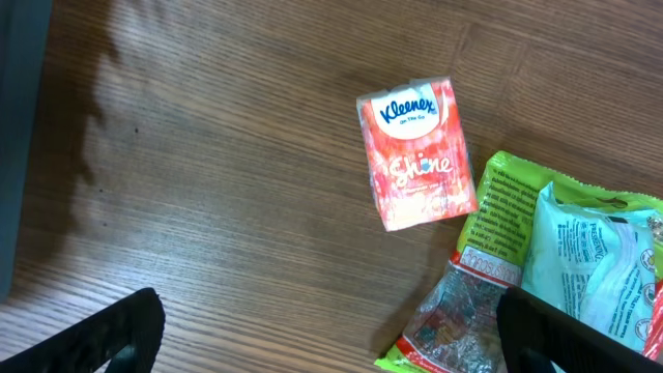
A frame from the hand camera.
Determine the lateral and vertical displacement of the end effector required to align it with the green snack bag near <445, 343> in the gripper's own frame. Tell me briefly.

Approximately 74 mm right and 113 mm down.

What is the lateral distance, with direction, from the gripper tips to the small red packet near <422, 184>? Tell me briefly.

Looks like 48 mm right.

Report the distance the green snack bag near <445, 343> lies ahead of the fingertips along the gripper's heading. Tell me briefly.

Around 79 mm to go.

How far ahead of the fingertips is the small red packet near <422, 184>, measured along the gripper's pointing direction? Answer in a sentence.

It's 92 mm.

